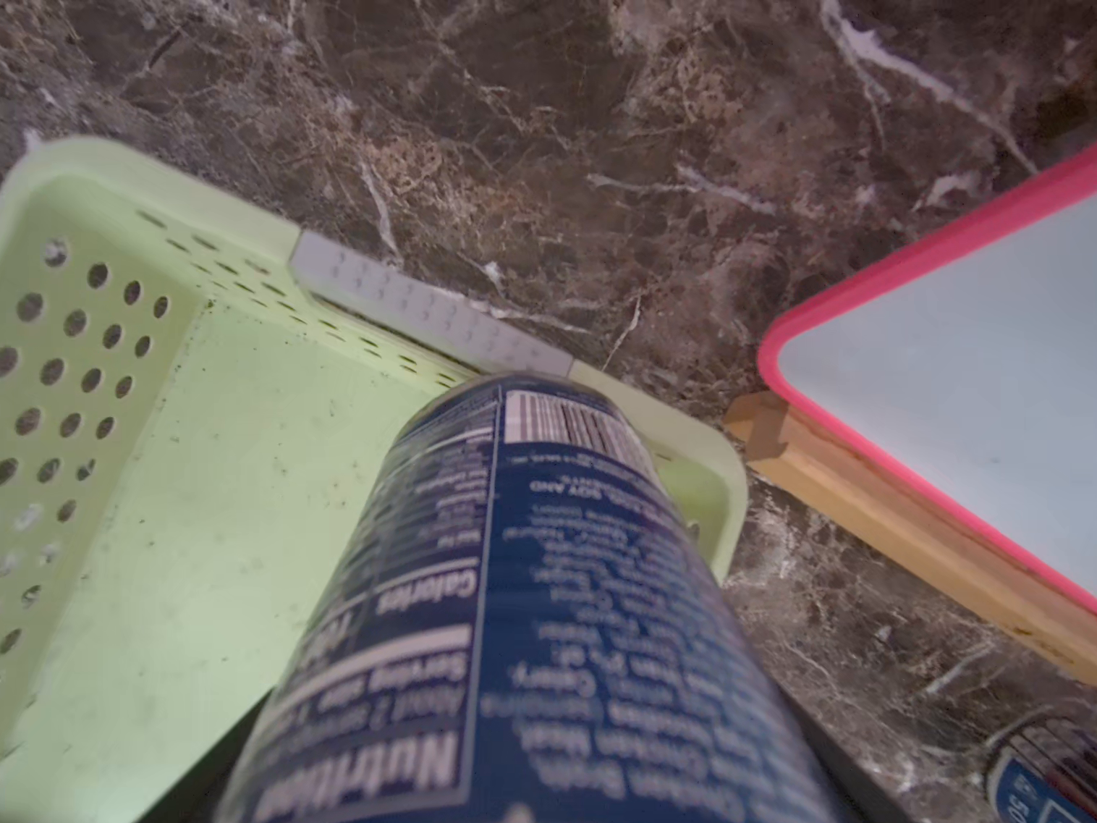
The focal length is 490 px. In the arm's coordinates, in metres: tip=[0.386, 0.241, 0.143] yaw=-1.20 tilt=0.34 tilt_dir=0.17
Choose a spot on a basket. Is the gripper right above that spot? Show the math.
Basket: pixel (111, 486)
Where the gripper would land: (492, 512)
Offset right in the image: about -0.146 m
Offset up in the image: about 0.020 m
Image right, in the arm's axes = (cos(yaw), sin(yaw)) = (cos(-1.20), sin(-1.20)) = (0.362, -0.932)
Image up, in the arm's axes = (-sin(yaw), cos(yaw)) = (0.932, 0.362)
Move = offset right * image right + offset up * image up = -0.146 * (0.362, -0.932) + 0.020 * (0.932, 0.362) = (-0.034, 0.143) m
Target = tip + move = (0.386, 0.241) + (-0.034, 0.143) = (0.352, 0.384) m
Length of the move = sqrt((-0.034)^2 + 0.143^2) = 0.147 m
Lined up (within 0.02 m)? 0.147 >= 0.02, so no
